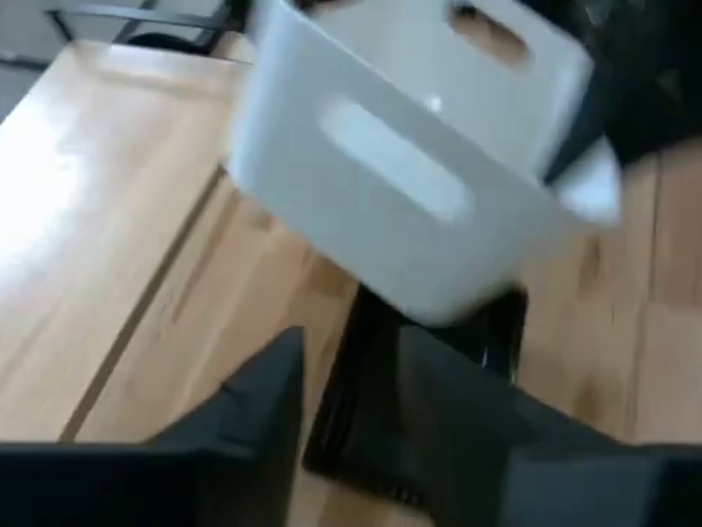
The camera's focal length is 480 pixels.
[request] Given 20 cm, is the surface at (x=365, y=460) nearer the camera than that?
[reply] no
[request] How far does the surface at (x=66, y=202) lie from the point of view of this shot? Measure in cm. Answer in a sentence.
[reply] The camera sees the surface at (x=66, y=202) at a depth of 30.5 cm.
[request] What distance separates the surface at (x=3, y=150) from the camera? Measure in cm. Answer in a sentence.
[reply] From the lens, the surface at (x=3, y=150) is about 33.4 cm away.
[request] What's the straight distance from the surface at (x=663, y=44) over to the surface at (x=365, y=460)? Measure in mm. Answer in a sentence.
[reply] The direct distance between the surface at (x=663, y=44) and the surface at (x=365, y=460) works out to 286 mm.
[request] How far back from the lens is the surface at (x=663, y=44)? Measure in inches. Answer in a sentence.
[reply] The depth of the surface at (x=663, y=44) is 7.7 in.
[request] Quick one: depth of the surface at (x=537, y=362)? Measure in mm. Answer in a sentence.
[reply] Measured from the camera, the surface at (x=537, y=362) is 371 mm away.
